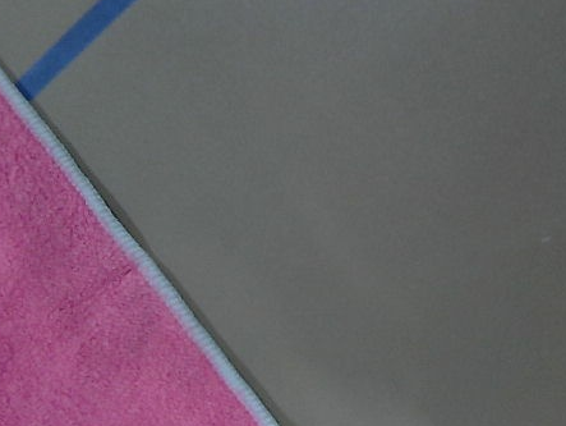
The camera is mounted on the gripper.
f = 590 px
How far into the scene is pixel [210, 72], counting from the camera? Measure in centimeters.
Close to 22.2 centimeters.

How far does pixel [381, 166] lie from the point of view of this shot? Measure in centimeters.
It's roughly 20.6 centimeters from the lens.

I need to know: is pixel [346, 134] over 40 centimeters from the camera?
No.

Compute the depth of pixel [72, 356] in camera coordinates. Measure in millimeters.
That's 255 millimeters.

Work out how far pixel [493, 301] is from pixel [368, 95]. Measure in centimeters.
~8.4 centimeters

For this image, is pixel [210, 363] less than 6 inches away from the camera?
No.

